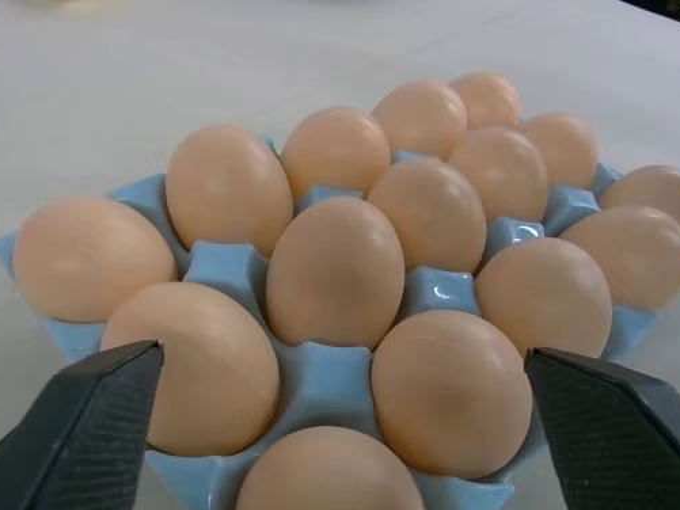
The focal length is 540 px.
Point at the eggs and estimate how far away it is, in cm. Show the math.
Pixel: (333, 269)
Opposite edges: (332, 344), (339, 197)
Apparent span = √((339 − 332)² + (344 − 197)²) = 147 px
Actual span ≈ 4.0 cm
Depth = focal length × actual span ÷ apparent span = 540 × 4.0 ÷ 147 = 14.7 cm
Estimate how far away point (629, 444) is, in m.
0.07
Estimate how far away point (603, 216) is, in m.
0.17
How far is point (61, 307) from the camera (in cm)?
13.0
